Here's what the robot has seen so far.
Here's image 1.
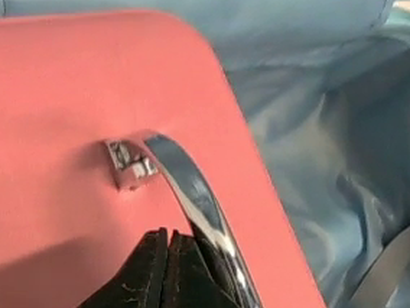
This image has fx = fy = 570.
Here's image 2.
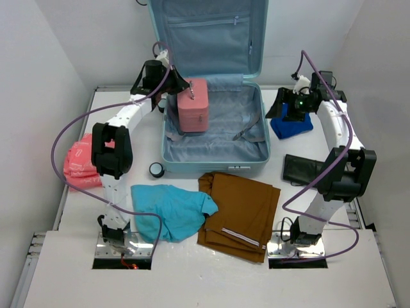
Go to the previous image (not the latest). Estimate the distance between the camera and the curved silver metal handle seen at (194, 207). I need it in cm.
14
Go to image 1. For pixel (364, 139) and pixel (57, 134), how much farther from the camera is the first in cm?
27
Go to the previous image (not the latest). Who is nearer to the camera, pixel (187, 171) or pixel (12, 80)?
pixel (187, 171)
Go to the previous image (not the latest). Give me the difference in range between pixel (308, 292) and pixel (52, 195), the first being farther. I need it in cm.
4
